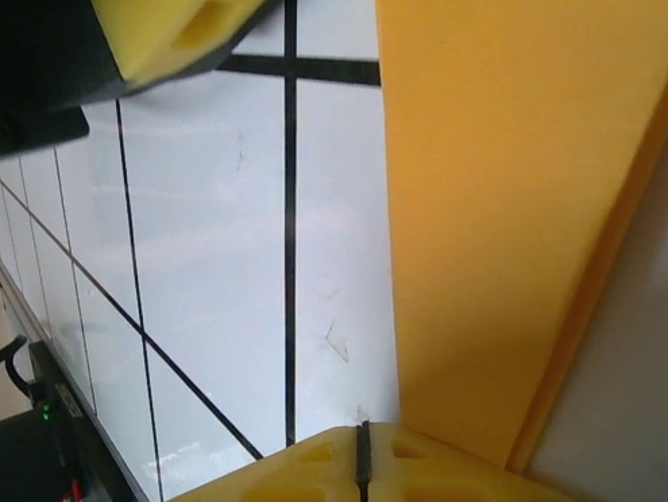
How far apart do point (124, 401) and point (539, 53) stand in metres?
0.25

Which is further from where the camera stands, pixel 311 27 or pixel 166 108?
pixel 166 108

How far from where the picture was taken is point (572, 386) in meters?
0.07

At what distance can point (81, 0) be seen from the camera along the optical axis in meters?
0.07

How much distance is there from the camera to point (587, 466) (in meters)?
0.07

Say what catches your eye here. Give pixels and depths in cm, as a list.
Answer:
- folded strip (516,173): 6.1 cm

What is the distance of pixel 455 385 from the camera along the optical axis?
76 mm

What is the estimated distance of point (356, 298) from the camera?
0.10m

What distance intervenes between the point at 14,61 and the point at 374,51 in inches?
2.14

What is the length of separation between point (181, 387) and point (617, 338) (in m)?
0.15

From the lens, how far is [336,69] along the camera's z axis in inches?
3.50

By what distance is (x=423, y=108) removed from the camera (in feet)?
0.23

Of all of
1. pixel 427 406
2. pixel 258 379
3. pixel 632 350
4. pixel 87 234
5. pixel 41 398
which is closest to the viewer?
pixel 632 350

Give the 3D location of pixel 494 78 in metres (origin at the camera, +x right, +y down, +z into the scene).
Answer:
(0.018, -0.020, 0.061)

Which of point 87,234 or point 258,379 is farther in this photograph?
point 87,234

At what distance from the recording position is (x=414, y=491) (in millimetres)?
69

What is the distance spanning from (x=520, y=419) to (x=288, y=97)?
0.226 feet

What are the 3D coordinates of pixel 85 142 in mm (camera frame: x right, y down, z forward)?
(-98, -43, 215)
